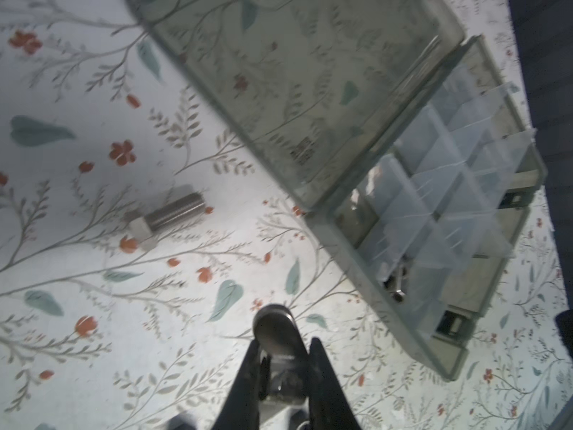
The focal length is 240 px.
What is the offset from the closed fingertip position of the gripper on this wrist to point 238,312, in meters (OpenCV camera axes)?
(-0.038, 0.023, 0.101)

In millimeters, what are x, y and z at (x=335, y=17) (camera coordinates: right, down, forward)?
(51, -195, 255)

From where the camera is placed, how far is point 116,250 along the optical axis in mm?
164

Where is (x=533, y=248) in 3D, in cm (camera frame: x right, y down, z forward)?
(40.1, 5.1, 39.5)

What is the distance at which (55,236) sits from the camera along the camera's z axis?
0.151 meters

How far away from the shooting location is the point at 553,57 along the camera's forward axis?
414 mm

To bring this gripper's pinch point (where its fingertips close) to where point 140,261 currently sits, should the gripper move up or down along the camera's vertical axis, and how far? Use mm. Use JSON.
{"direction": "up", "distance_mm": 20}

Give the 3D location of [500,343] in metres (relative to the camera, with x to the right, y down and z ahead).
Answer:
(0.300, 0.168, 0.340)

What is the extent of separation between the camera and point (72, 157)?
0.158 m

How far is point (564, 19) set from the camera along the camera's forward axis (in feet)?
1.300

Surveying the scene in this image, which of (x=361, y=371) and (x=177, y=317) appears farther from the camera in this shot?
(x=361, y=371)

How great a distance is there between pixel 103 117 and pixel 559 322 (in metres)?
0.339

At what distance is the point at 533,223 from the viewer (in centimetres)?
40.0

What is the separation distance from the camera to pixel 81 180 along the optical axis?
159 millimetres

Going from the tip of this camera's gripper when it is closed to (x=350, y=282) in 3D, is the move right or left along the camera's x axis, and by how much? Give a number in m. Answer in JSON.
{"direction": "right", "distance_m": 0.066}

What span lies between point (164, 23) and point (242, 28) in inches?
2.50

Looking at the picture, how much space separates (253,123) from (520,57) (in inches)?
22.01

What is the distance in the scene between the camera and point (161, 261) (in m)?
0.175

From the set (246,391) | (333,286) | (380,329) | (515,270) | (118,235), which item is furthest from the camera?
(515,270)

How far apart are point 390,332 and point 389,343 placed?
0.011m

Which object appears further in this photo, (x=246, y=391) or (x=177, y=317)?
(x=177, y=317)

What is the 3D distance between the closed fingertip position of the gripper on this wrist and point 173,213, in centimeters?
11.8

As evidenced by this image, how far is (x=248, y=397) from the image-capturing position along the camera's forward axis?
6.6cm

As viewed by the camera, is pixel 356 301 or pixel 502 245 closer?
pixel 356 301

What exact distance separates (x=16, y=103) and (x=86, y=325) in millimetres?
137

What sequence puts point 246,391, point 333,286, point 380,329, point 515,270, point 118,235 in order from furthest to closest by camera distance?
1. point 515,270
2. point 380,329
3. point 333,286
4. point 118,235
5. point 246,391
